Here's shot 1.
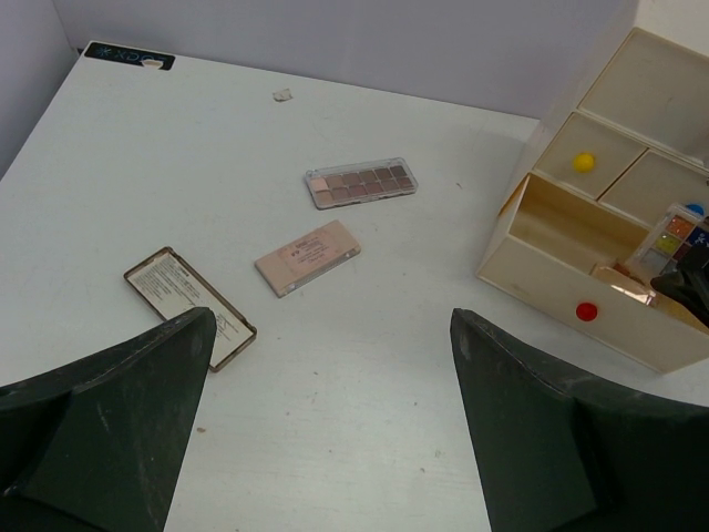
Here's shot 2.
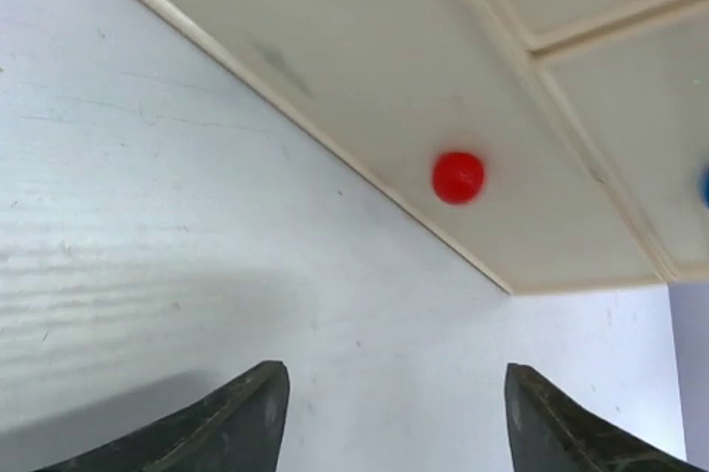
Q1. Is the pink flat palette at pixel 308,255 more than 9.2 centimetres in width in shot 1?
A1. Nope

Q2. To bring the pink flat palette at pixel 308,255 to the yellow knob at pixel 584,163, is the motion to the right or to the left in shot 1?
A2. Right

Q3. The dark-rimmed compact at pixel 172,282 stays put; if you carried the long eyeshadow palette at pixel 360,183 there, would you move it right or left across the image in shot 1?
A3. Left

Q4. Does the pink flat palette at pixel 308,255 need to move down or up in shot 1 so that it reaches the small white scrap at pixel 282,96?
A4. Up

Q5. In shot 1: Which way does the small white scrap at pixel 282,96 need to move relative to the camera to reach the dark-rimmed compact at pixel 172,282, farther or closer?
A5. Closer

